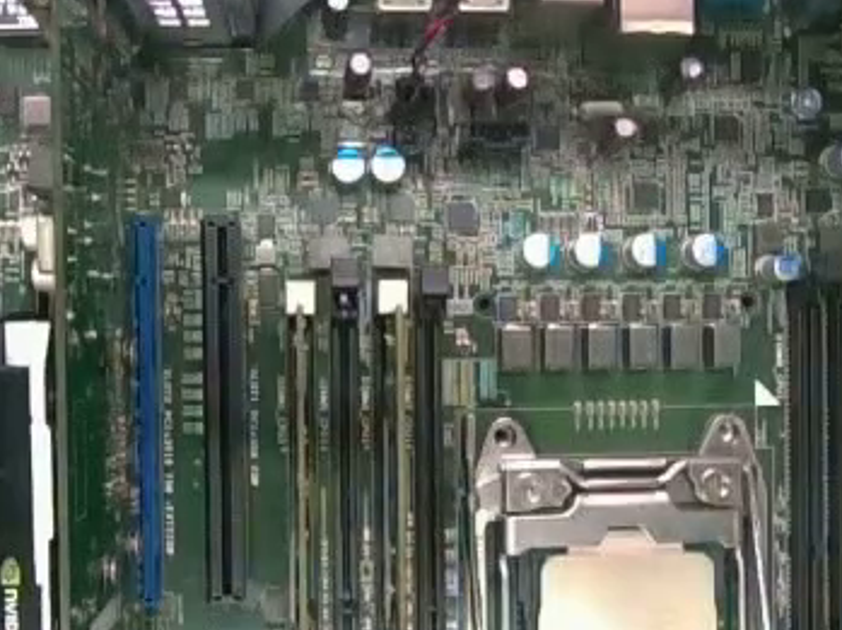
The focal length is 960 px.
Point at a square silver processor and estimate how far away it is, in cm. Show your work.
Position in the image: (626, 563)
Opposite edges: (486, 603), (771, 600)
Span in the image = √((771 - 486)² + (603 - 600)²) = 285 px
Actual span ≈ 7.1 cm
Depth = focal length × actual span / span in the image = 960 × 7.1 / 285 = 23.9 cm
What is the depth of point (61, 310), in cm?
15.8
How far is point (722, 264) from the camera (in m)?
0.24
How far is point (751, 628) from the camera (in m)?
0.24
